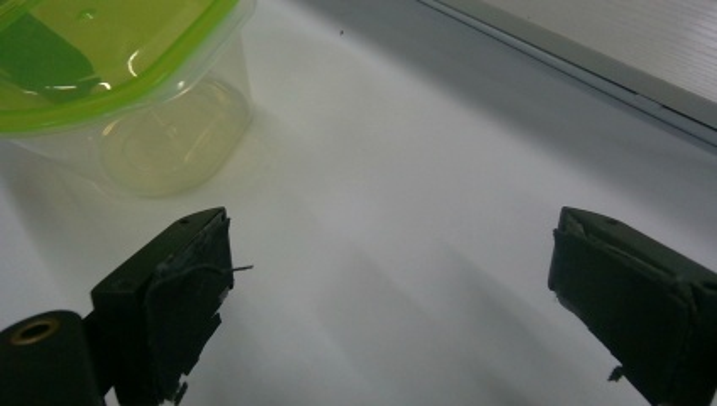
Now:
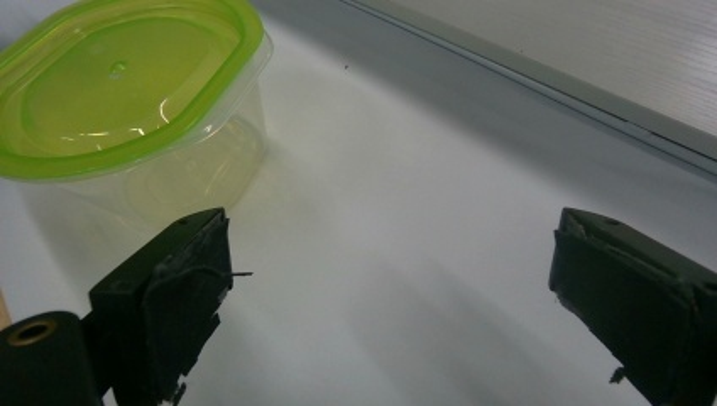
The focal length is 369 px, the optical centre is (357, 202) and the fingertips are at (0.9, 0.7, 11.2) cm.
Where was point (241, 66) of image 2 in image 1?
[219, 20]
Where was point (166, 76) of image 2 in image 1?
[136, 28]
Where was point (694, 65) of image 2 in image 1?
[708, 34]
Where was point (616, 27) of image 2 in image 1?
out of view
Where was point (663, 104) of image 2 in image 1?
[676, 75]
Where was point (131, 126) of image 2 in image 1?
[97, 80]
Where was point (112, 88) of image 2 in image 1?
[77, 39]
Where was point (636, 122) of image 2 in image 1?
[648, 95]
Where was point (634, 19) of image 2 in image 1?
out of view
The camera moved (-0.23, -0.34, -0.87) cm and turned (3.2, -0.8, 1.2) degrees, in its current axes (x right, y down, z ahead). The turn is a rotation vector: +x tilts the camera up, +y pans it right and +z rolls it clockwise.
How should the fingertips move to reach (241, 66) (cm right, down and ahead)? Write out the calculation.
In image 1: (219, 20)
Lens distortion: small, but the shift is too small to rely on once the turn is undone
Depth by eye: about 12.4 cm
Right of the camera = (x - centre x) * depth / focal length = (241 - 357) * 12.4 / 369 = -3.9 cm
Down from the camera = (y - centre y) * depth / focal length = (66 - 202) * 12.4 / 369 = -4.6 cm
From the fingertips = (right, down, depth) - fingertips = (-3.9, -4.6, 12.4) - (0.9, 0.7, 11.2) = (-4.8, -5.3, 1.2) cm
Between the fingers? no
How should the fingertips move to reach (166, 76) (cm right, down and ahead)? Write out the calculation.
In image 1: (136, 28)
Lens distortion: small
Without the rotation = (136, 28) rotated by (-3.2, 0.8, -1.2) degrees = (145, 58)
Disparity in x = 145 - 166 = -21 px
Pixels from centre = 145 - 357 = -212 px
Depth = (focal length * move right - pixels from centre * move ahead) / disparity = (369 * (-0.23) - (-212) * (-0.87)) / (-21) = (-84.87 - 184.44) / (-21) = -269.31 / (-21) = 12.8 cm
Right of the camera = (x - centre x) * depth / focal length = (166 - 357) * 12.8 / 369 = -6.6 cm
Down from the camera = (y - centre y) * depth / focal length = (76 - 202) * 12.8 / 369 = -4.4 cm
From the fingertips = (right, down, depth) - fingertips = (-6.6, -4.4, 12.8) - (0.9, 0.7, 11.2) = (-7.5, -5.1, 1.6) cm
Between the fingers? no
